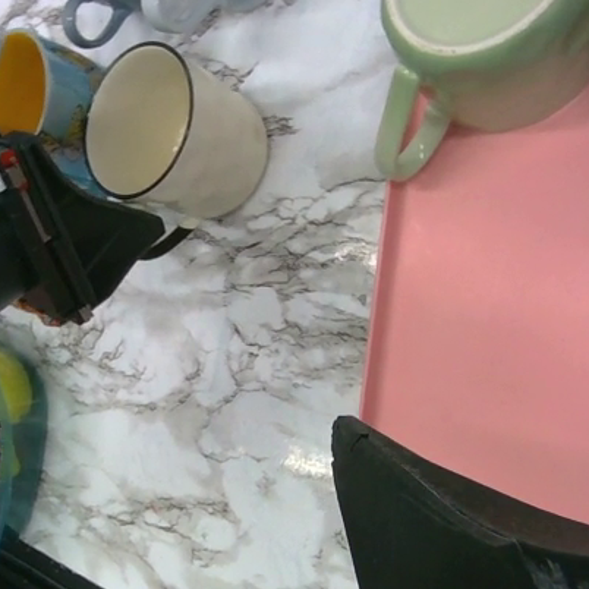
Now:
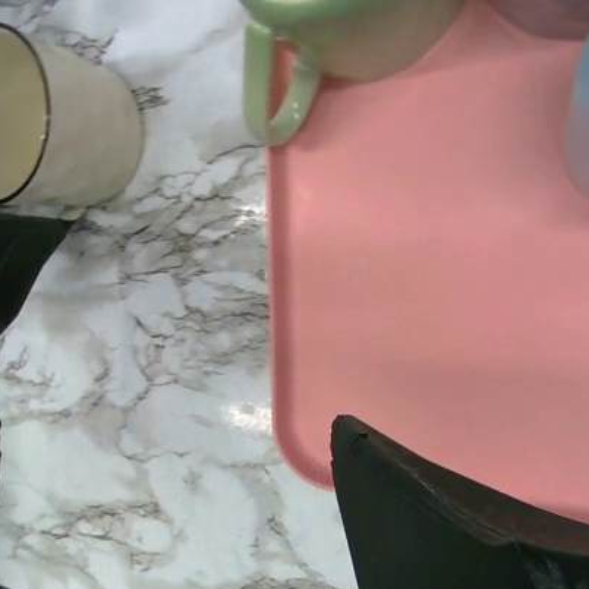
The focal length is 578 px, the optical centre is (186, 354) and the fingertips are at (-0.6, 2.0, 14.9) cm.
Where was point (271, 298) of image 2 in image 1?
[371, 322]
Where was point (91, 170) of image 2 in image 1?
[214, 184]
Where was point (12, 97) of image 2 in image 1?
[156, 110]
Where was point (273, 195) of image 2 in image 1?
[387, 226]
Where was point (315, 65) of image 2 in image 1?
[447, 111]
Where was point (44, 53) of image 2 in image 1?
[194, 73]
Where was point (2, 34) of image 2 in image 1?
[159, 53]
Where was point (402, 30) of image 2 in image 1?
[538, 88]
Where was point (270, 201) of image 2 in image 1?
[383, 231]
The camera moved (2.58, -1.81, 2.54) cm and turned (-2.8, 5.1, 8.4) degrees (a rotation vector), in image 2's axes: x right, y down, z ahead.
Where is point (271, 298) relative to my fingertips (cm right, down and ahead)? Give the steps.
In image 1: (371, 322)
Lens distortion: small
Without the rotation = (371, 322) rotated by (2.8, -5.1, -8.4) degrees = (308, 272)
Disparity in x = 308 - 271 = 37 px
Pixels from centre = 308 - 186 = 122 px
Depth = (focal length × move right - pixels from centre × move ahead) / disparity = (578 × 2.58 - 122 × 2.54) / 37 = (1491.24 - 309.88) / 37 = 1181.36 / 37 = 31.9 cm
Right of the camera = (x - centre x) × depth / focal length = (271 - 186) × 31.9 / 578 = 4.7 cm
Down from the camera = (y - centre y) × depth / focal length = (298 - 354) × 31.9 / 578 = -3.1 cm
From the fingertips = (right, down, depth) - fingertips = (4.7, -3.1, 31.9) - (-0.6, 2.0, 14.9) = (5.3, -5.1, 17.0) cm
Is that point where the fingertips would close? no
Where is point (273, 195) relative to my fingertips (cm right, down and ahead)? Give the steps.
In image 1: (387, 226)
Lens distortion: small
Without the rotation = (387, 226) rotated by (2.8, -5.1, -8.4) degrees = (311, 176)
Disparity in x = 311 - 273 = 38 px
Pixels from centre = 311 - 186 = 125 px
Depth = (focal length × move right - pixels from centre × move ahead) / disparity = (578 × 2.58 - 125 × 2.54) / 38 = (1491.24 - 317.5) / 38 = 1173.74 / 38 = 30.9 cm
Right of the camera = (x - centre x) × depth / focal length = (273 - 186) × 30.9 / 578 = 4.7 cm
Down from the camera = (y - centre y) × depth / focal length = (195 - 354) × 30.9 / 578 = -8.5 cm
From the fingertips = (right, down, depth) - fingertips = (4.7, -8.5, 30.9) - (-0.6, 2.0, 14.9) = (5.3, -10.5, 16.0) cm
Is that point where the fingertips would close? no
